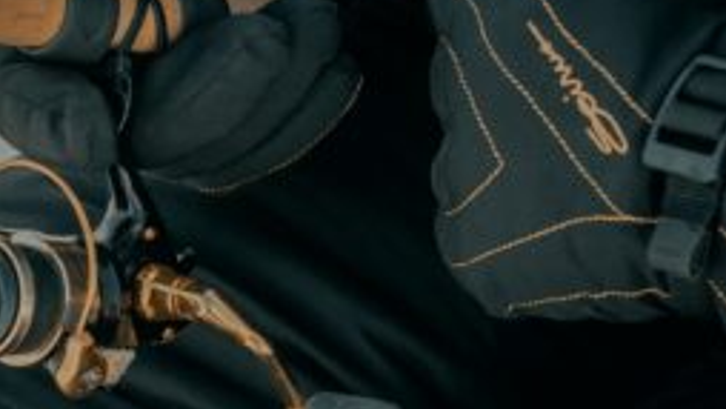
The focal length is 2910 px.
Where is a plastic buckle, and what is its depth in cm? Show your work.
Position in the image: (695, 155)
Endpoints: (667, 273), (718, 58)
Span in pixels = sqrt((718 - 667)^2 + (273 - 58)^2) = 221 px
Physical span: about 5.1 cm
Distance from the camera = focal length * physical span / span in pixels = 2910 * 5.1 / 221 = 67.2 cm
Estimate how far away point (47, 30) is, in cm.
71.7
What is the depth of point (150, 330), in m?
0.73
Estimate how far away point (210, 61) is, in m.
0.74
